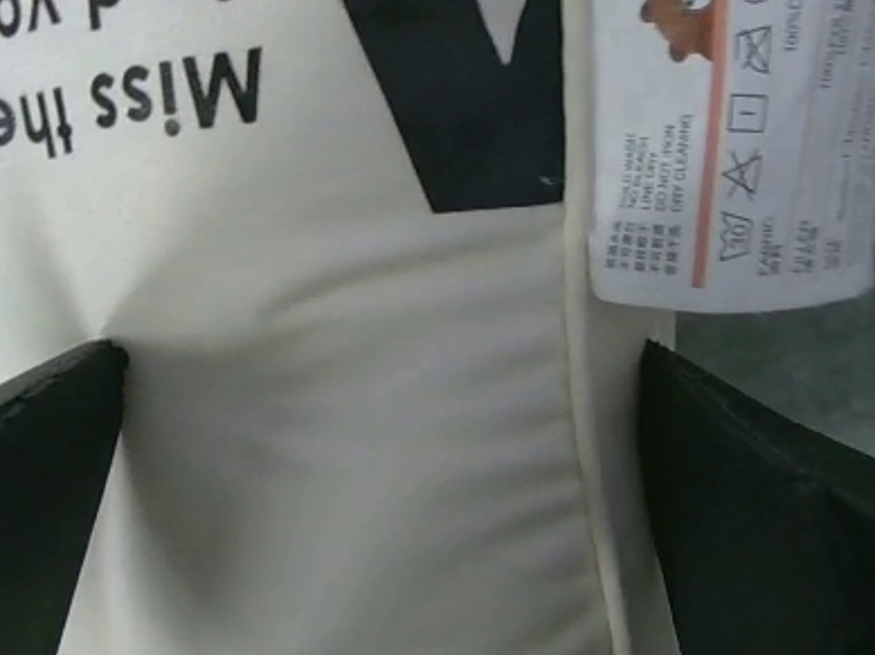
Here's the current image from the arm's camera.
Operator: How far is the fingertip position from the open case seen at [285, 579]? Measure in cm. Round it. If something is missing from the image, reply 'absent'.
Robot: absent
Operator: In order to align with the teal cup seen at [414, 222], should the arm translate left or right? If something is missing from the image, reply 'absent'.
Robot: absent
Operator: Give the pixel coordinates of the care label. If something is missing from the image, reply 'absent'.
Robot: [745, 102]
